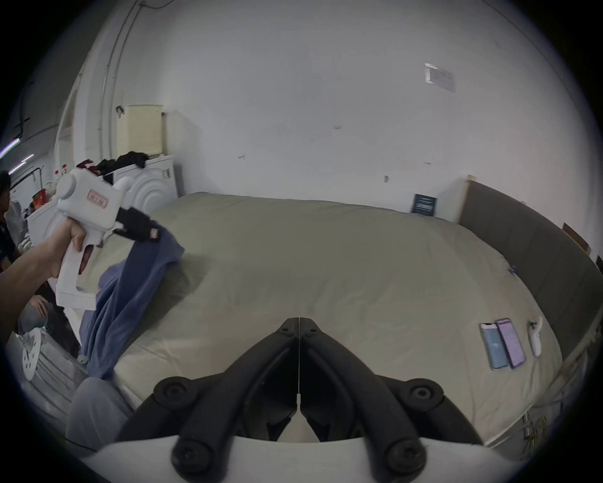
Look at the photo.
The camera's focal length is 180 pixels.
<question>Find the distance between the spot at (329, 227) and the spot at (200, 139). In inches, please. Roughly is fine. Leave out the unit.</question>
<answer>48</answer>
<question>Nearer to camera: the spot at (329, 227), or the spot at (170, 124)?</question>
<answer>spot at (329, 227)</answer>
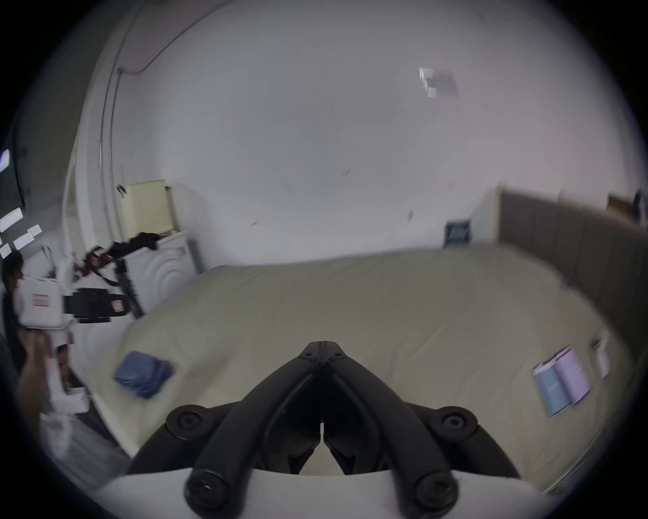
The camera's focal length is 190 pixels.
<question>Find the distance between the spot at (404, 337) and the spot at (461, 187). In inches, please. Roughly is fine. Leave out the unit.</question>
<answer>38</answer>
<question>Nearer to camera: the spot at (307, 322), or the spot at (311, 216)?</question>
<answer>spot at (307, 322)</answer>
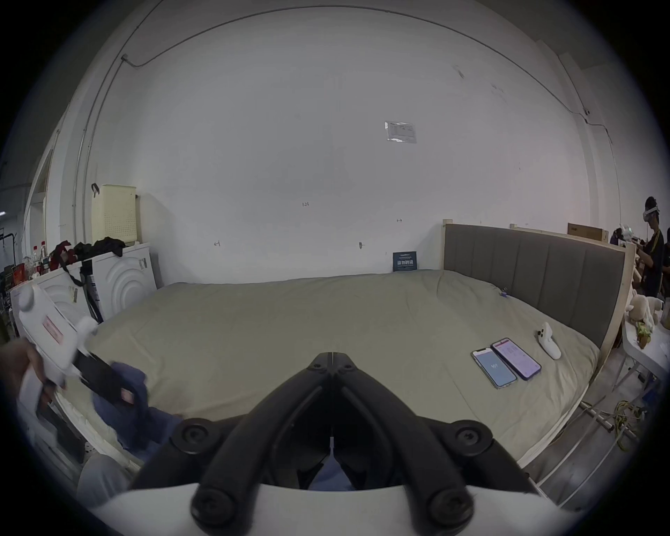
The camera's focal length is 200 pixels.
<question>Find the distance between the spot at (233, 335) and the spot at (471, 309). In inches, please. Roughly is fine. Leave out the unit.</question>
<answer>33</answer>
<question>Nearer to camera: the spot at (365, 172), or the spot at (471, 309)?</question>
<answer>spot at (471, 309)</answer>
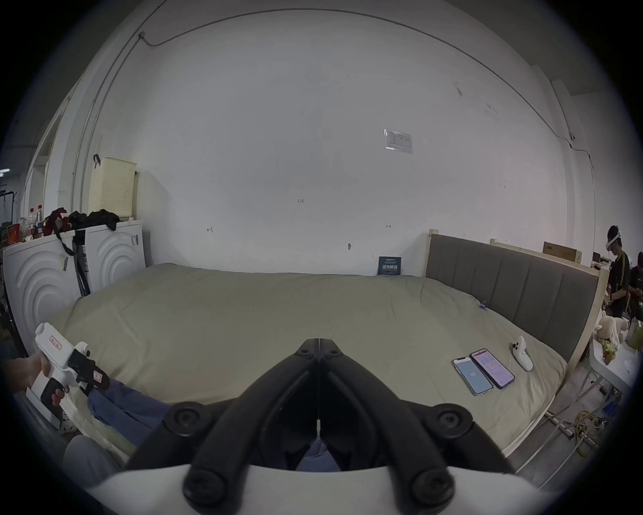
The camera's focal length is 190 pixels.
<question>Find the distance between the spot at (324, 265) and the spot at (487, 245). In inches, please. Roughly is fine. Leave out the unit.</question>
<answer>38</answer>
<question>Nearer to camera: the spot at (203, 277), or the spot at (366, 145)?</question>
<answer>spot at (203, 277)</answer>
